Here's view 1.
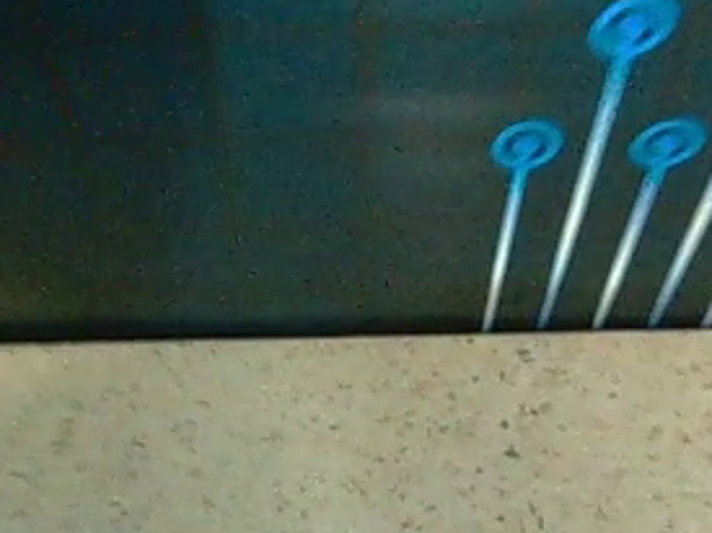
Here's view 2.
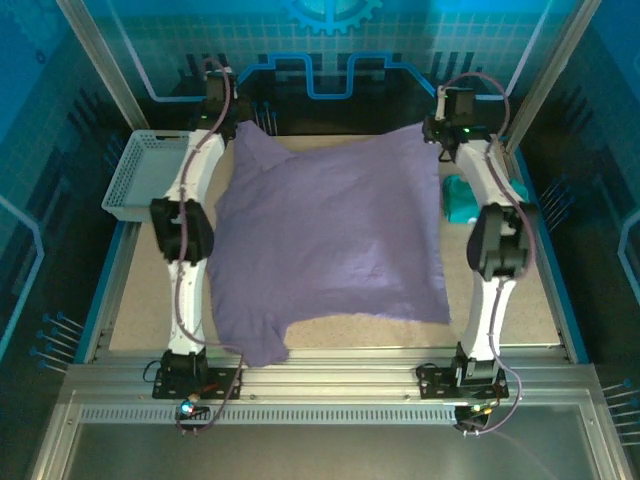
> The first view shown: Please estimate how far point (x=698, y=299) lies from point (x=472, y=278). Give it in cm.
About 7 centimeters
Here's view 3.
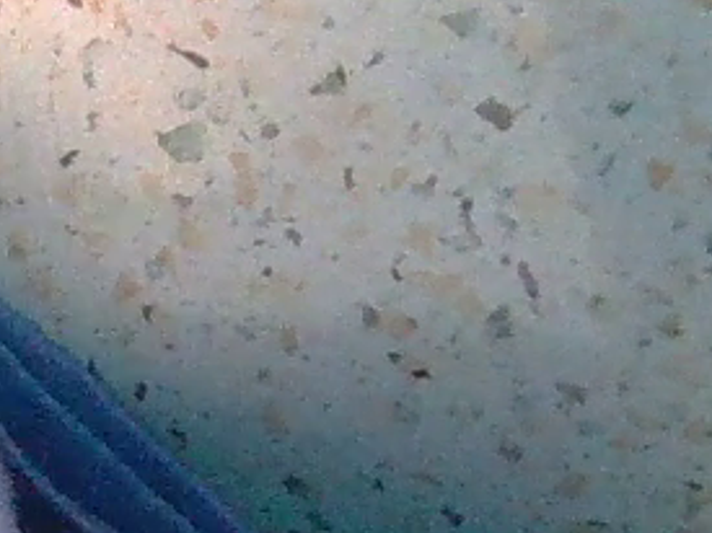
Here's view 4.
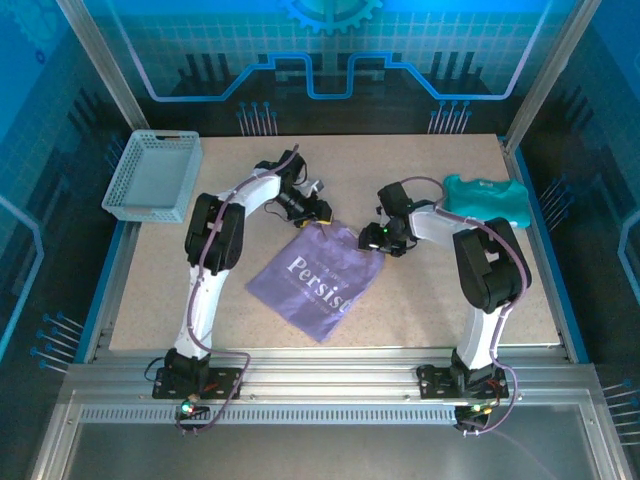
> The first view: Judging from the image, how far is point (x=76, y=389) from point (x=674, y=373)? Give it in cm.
About 19 centimeters
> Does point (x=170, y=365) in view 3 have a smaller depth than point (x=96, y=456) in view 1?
Yes
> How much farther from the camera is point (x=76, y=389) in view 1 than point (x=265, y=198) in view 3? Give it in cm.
24 centimeters
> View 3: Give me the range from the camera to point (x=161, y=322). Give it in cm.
About 9 centimeters
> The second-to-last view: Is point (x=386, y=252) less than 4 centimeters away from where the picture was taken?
No
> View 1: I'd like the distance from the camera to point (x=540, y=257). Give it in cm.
About 31 centimeters
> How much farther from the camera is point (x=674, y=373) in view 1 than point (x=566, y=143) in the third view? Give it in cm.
25 centimeters
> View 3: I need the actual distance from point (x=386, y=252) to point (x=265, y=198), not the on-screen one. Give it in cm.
About 1 centimeter
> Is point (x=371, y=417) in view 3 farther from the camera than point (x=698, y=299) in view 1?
No
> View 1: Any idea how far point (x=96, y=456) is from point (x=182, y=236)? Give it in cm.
About 8 centimeters
